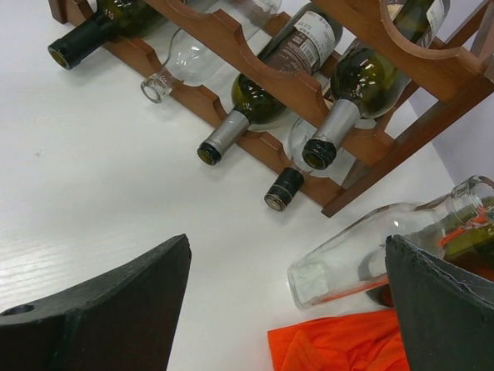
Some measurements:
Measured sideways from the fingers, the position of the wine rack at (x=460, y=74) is 127 millimetres right.
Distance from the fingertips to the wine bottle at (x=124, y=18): 410 millimetres.
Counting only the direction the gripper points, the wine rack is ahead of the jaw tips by 158 millimetres.
